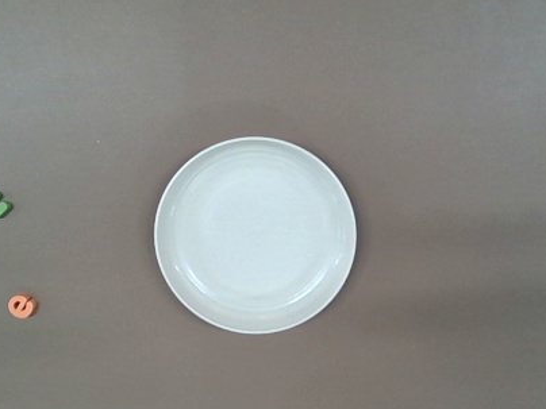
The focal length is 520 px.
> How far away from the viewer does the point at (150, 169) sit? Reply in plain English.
That's 52.9 cm.
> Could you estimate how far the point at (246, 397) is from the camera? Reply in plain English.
Somewhere near 56.6 cm.
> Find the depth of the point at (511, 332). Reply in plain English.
Its depth is about 55.3 cm.
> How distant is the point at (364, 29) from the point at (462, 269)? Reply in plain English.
Straight line: 26.1 cm.
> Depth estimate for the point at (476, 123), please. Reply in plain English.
Somewhere near 52.2 cm.
